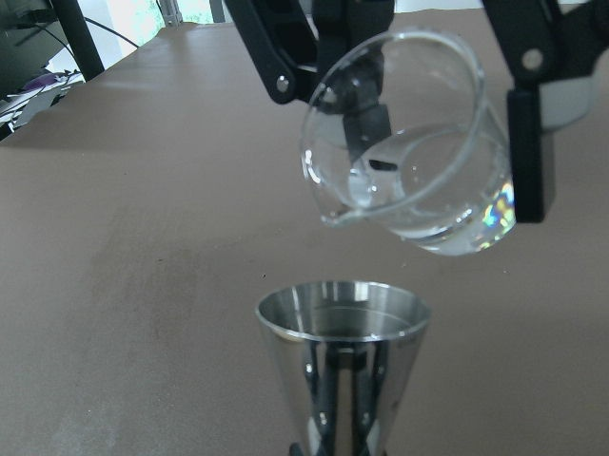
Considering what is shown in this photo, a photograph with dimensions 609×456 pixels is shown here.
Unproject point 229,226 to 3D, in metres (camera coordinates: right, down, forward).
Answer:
(-0.068, -0.004, 0.402)

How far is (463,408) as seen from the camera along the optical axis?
0.814 ft

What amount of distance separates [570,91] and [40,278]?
0.397 meters

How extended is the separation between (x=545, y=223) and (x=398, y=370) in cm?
31.4

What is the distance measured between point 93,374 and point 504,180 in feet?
0.913

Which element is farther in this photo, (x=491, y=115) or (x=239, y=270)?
(x=239, y=270)

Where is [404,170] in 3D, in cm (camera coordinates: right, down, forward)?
(2.8, -1.7, 12.2)

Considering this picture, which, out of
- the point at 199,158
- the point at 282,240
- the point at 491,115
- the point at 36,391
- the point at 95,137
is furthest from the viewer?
the point at 95,137

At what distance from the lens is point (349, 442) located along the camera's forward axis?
0.359 ft

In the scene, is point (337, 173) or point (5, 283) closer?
point (337, 173)

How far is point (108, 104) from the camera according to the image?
0.675 meters

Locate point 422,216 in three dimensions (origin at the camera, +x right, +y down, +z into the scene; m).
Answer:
(0.034, -0.004, 0.129)

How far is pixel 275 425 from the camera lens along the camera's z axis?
0.827ft

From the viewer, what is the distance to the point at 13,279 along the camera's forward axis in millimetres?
374

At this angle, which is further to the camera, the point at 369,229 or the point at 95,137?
the point at 95,137

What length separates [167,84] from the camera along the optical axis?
28.29 inches

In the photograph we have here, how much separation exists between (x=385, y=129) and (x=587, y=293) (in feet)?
0.837

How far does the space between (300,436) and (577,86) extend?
11.6 cm

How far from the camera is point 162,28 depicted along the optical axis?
1.029m

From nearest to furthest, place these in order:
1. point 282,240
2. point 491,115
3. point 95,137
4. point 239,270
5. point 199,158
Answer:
point 491,115 < point 239,270 < point 282,240 < point 199,158 < point 95,137

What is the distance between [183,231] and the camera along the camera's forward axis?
40.5cm

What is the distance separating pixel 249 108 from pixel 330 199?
498mm

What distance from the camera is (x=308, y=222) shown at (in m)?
0.396
